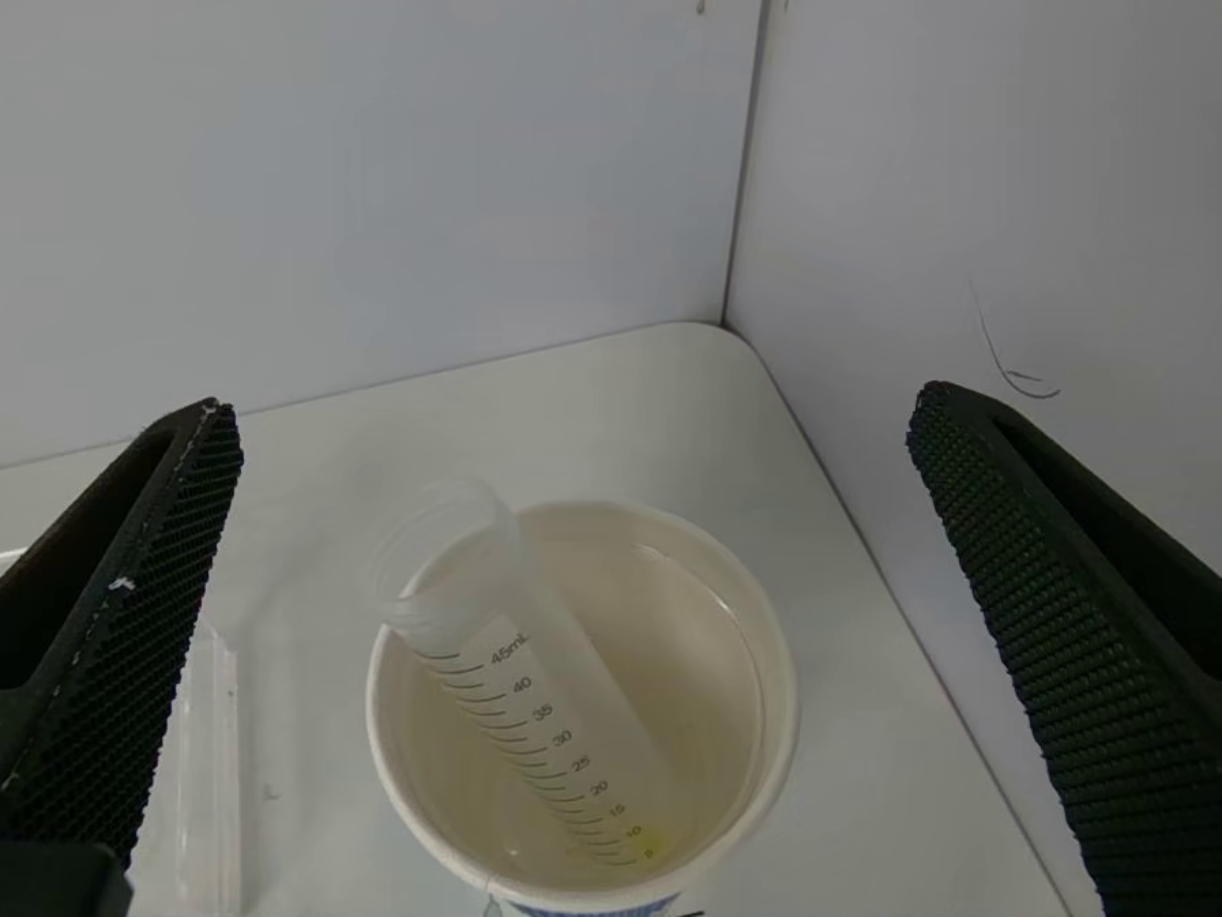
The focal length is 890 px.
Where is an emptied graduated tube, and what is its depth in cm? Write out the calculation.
Pixel: (484, 623)
Edges: (481, 729), (589, 639)
Size in the image = √((589 - 481)² + (729 - 639)²) = 141 px
Physical size ≈ 2.7 cm
Distance from the camera = focal length × physical size / size in the image = 890 × 2.7 / 141 = 17.0 cm
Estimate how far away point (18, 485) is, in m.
0.323
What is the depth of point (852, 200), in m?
0.236
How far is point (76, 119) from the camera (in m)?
0.237
